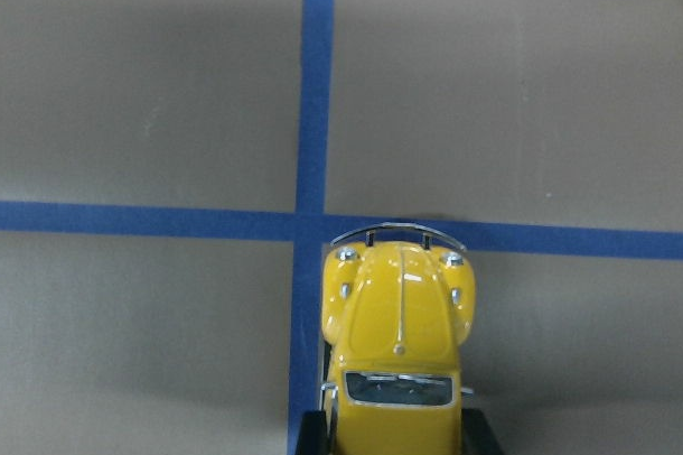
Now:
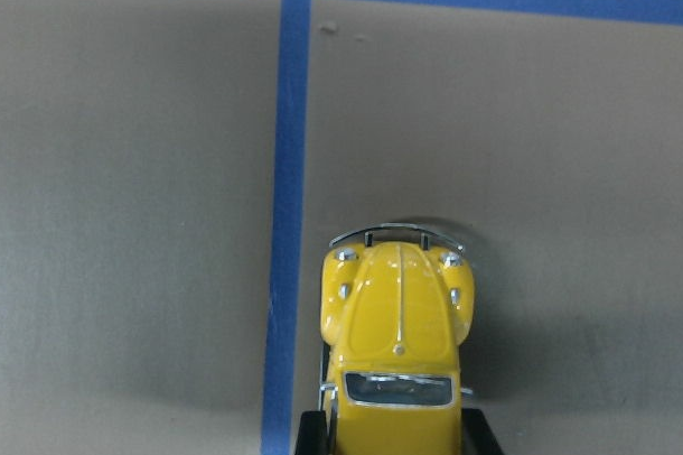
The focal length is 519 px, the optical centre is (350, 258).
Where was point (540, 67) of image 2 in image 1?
[541, 299]
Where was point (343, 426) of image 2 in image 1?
moved
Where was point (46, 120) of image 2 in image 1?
[68, 360]
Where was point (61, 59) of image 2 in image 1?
[82, 303]
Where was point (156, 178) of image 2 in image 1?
[174, 413]
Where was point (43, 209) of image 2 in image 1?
[65, 444]
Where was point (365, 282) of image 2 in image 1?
moved
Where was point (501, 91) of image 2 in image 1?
[504, 323]
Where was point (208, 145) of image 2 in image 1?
[224, 380]
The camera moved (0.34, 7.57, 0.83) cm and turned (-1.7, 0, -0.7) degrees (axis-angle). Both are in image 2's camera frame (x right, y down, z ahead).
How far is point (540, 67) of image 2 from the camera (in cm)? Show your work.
Same point in image 1: (541, 299)
Lens distortion: small
With the camera's turn undone = (541, 299) rotated by (1.7, 0, 0.7) degrees = (540, 286)
Shift in y = 286 - 67 = 219 px
Pixels from centre = 286 - 258 = 28 px
Depth = (focal length × move down - pixels from centre × move ahead) / shift = (519 × 7.57 - 28 × 0.83) / 219 = (3928.83 - 23.24) / 219 = 3905.59 / 219 = 17.8 cm
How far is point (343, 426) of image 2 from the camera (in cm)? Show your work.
Same point in image 1: it moved, so can't triangulate
Depth by eye ≈ 13.7 cm
